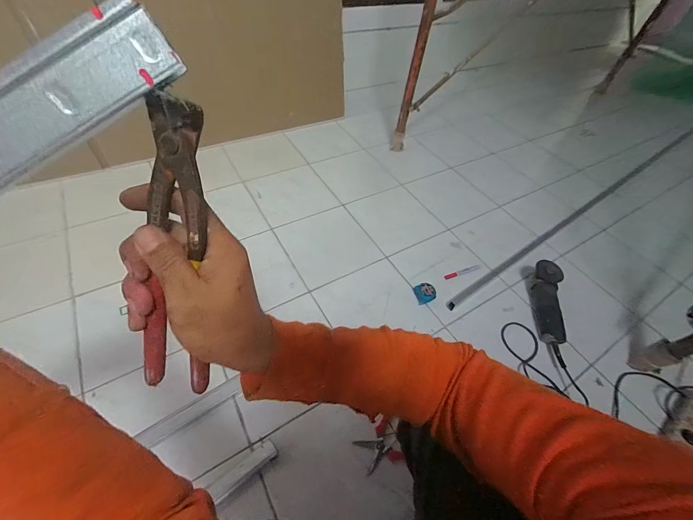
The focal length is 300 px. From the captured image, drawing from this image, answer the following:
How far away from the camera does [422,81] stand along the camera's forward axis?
5.953ft

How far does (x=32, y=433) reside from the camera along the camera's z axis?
220mm

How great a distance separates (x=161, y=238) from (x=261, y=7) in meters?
1.529

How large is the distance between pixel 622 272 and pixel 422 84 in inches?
55.78

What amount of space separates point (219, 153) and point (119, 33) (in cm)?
125.9

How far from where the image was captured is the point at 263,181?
4.105ft

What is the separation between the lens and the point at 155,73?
16.3cm

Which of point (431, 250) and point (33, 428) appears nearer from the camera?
point (33, 428)

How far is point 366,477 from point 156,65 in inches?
30.61

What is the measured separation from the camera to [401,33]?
1644 mm

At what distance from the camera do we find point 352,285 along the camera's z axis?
0.944 m

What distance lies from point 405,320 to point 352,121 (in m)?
1.042

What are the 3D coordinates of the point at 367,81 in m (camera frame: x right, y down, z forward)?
(0.130, -1.126, 1.894)

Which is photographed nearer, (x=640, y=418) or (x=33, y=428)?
(x=33, y=428)

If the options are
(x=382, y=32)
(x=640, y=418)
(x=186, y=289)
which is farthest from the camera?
(x=382, y=32)

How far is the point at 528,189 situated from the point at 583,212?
0.825 ft

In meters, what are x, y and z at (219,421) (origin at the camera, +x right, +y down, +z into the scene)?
(-0.287, 0.365, 0.680)

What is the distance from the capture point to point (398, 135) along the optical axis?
1.407 m

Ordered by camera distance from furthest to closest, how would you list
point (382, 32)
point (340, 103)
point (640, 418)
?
1. point (382, 32)
2. point (340, 103)
3. point (640, 418)

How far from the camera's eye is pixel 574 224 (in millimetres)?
1270

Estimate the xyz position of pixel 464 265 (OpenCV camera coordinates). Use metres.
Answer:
(0.393, 0.017, 1.001)

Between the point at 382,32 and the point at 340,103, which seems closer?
the point at 340,103

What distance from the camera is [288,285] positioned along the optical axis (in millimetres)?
959
